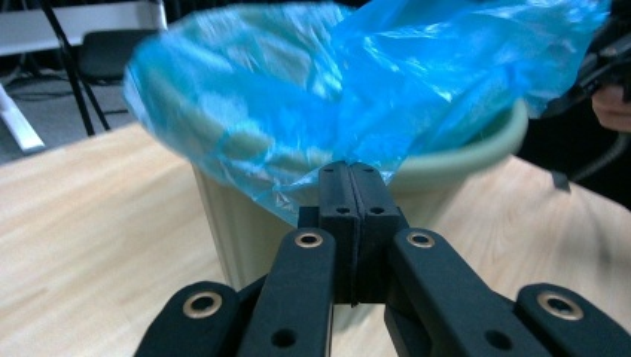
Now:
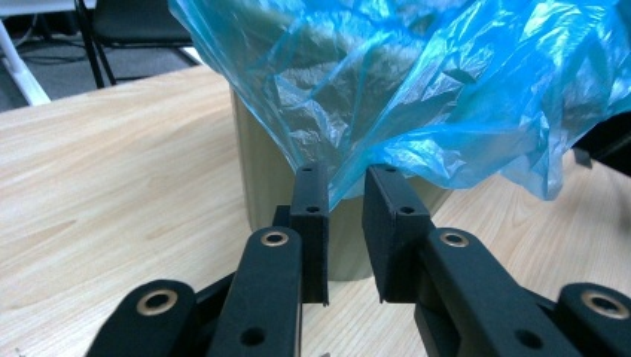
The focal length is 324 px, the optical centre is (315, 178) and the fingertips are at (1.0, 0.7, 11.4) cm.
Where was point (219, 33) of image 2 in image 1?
[170, 131]
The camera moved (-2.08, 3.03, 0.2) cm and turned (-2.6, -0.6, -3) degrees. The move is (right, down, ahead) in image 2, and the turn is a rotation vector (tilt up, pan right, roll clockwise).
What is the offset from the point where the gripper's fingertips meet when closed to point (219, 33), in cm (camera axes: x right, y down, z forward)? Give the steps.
Same point in image 1: (170, 131)
Lens distortion: small
Without the rotation = (170, 131) rotated by (2.6, 0.6, 3) degrees = (176, 109)
Disparity in y = 109 - 33 = 76 px
Pixels from centre = 109 - 178 = -69 px
Depth = (focal length × move down - pixels from centre × move ahead) / disparity = (324 × 3.03 - (-69) × 0.2) / 76 = (981.72 - (-13.8)) / 76 = 995.52 / 76 = 13.1 cm
Right of the camera = (x - centre x) × depth / focal length = (219 - 315) × 13.1 / 324 = -3.9 cm
Down from the camera = (y - centre y) × depth / focal length = (33 - 178) × 13.1 / 324 = -5.9 cm
From the fingertips = (right, down, depth) - fingertips = (-3.9, -5.9, 13.1) - (1.0, 0.7, 11.4) = (-4.9, -6.6, 1.7) cm
Between the fingers? no
